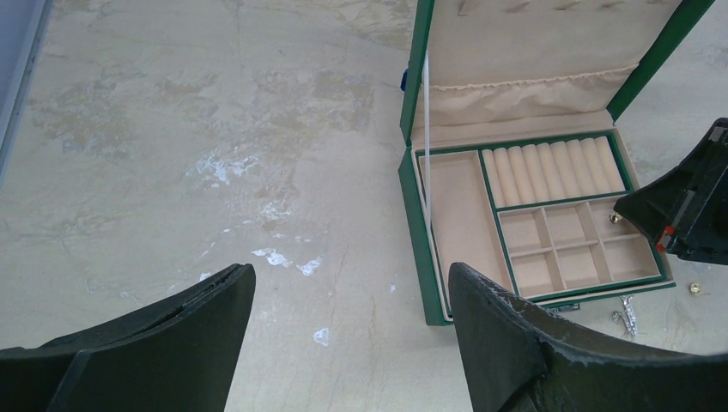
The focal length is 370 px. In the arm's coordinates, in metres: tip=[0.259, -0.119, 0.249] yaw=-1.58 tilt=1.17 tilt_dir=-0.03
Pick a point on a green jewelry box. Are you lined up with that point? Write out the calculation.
Green jewelry box: at (517, 171)
Where the gripper would land if it went straight down: (346, 312)
Offset right in the picture ≈ 0.165 m
Offset up in the picture ≈ 0.133 m
Picture right, in the arm's axes = (cos(yaw), sin(yaw)) = (cos(-1.58), sin(-1.58)) = (-0.009, -1.000)
Picture up, in the arm's axes = (-sin(yaw), cos(yaw)) = (1.000, -0.009)
Move = offset right × picture right + offset up × picture up = 0.165 × (-0.009, -1.000) + 0.133 × (1.000, -0.009) = (0.132, -0.166) m
New position = tip + move = (0.259, -0.119) + (0.132, -0.166) = (0.391, -0.285) m
Length of the move = √(0.132² + (-0.166)²) = 0.212 m
Lined up (within 0.02 m)? 0.212 ≥ 0.02, so no
